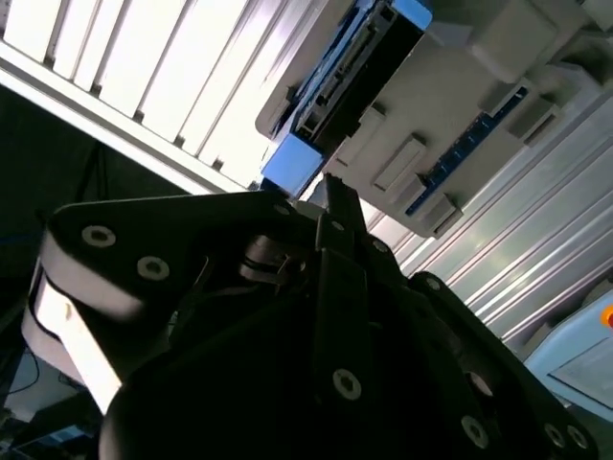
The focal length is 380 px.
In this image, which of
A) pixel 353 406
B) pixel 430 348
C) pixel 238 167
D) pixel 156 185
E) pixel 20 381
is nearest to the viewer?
pixel 353 406

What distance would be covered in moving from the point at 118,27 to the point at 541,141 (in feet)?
1.22

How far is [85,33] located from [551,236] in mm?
467

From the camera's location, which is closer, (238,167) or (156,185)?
(238,167)

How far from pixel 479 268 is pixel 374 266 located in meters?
0.34

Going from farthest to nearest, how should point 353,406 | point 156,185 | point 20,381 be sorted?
point 20,381, point 156,185, point 353,406

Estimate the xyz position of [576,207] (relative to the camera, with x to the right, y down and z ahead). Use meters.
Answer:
(0.265, -0.019, 0.367)

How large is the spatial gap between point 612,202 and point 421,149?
0.673ft

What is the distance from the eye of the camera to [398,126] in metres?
0.32

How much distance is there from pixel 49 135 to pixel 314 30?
1.22 meters

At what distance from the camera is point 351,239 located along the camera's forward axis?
4.90 inches

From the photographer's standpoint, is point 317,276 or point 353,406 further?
point 317,276

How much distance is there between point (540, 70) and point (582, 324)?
0.867 feet

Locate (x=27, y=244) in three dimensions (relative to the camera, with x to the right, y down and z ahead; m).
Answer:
(-1.032, 0.066, 1.393)

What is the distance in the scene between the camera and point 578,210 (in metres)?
0.37

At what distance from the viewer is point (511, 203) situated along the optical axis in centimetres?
36.7

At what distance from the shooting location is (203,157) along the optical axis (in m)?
0.35

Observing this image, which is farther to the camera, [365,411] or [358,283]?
[358,283]

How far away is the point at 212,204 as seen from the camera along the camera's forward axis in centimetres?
10.7

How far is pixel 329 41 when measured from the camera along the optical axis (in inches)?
11.53

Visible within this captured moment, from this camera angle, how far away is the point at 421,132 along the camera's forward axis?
32.7 cm

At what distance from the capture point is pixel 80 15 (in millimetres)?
295

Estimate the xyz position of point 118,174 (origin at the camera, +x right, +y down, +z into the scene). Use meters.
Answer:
(-0.612, -0.171, 1.236)
